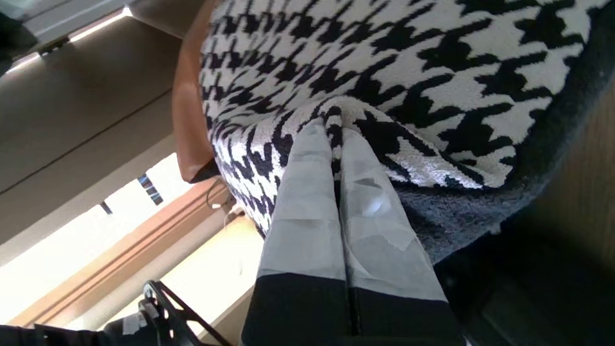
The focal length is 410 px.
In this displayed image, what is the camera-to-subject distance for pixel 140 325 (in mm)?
695

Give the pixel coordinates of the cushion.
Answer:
(406, 24)

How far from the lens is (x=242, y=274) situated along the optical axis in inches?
60.88

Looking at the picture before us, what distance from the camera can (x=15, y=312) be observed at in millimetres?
1275

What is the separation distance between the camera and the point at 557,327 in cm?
45.6
